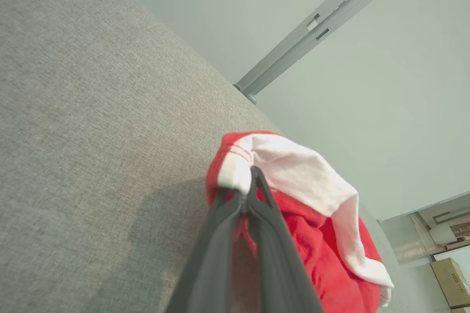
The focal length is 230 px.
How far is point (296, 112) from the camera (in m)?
0.68
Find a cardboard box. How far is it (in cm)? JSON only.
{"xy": [446, 268], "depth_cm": 255.9}
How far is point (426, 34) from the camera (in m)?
0.52
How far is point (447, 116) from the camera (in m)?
0.69
